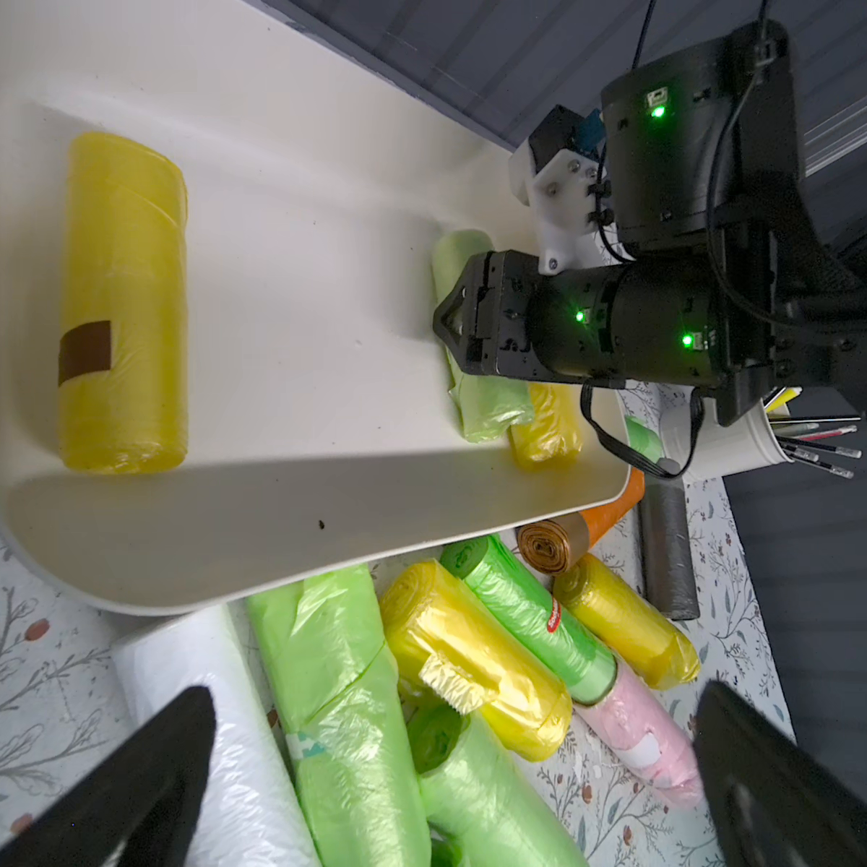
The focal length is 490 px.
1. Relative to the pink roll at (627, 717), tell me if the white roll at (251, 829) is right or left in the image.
left
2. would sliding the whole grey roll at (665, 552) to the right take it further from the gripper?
yep
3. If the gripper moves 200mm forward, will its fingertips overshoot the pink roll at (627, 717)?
yep
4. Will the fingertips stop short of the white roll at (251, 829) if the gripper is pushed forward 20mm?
yep
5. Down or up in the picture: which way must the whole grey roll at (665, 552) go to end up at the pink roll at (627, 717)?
down
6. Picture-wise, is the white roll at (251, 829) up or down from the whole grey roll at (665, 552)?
down
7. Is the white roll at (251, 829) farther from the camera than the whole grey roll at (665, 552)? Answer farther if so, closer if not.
closer
